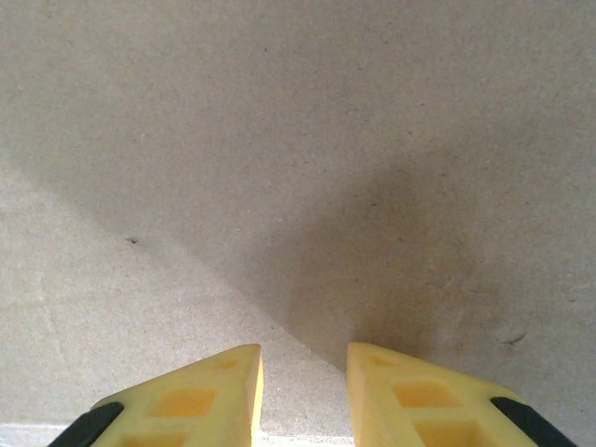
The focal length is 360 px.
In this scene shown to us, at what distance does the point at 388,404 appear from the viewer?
6.3 cm

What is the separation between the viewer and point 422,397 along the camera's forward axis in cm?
7.1

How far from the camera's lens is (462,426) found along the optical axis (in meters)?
0.057
